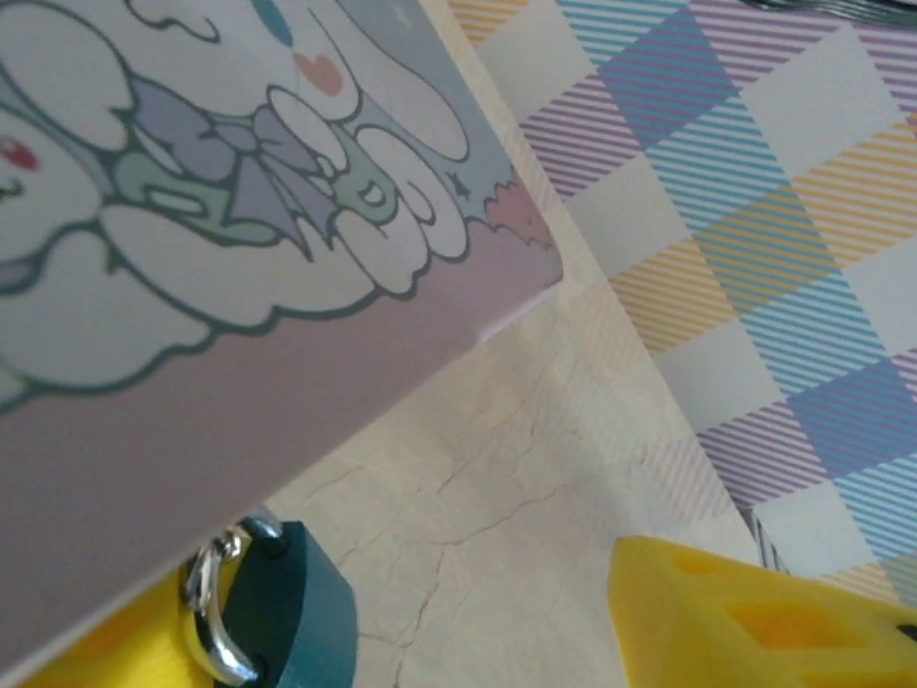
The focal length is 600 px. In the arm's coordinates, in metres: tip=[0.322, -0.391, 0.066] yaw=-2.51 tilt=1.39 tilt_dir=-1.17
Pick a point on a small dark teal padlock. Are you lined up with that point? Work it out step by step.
Small dark teal padlock: at (279, 647)
Going straight down, the gripper lands at: (246, 645)
Error right in the image ≈ -0.019 m (measured parallel to the ground, though from here the point appears right of the landing spot)
Error up in the image ≈ -0.014 m
Image right, in the arm's axes = (cos(yaw), sin(yaw)) = (cos(-2.51), sin(-2.51)) = (-0.807, -0.590)
Image up, in the arm's axes = (-sin(yaw), cos(yaw)) = (0.590, -0.807)
Move = error right · image right + error up · image up = -0.019 · (-0.807, -0.590) + (-0.014) · (0.590, -0.807) = (0.007, 0.023) m
Target = tip + move = (0.322, -0.391) + (0.007, 0.023) = (0.329, -0.368) m
Length of the move = √(0.007² + 0.023²) = 0.024 m
Lined up (within 0.02 m)? 0.024 ≥ 0.02, so no
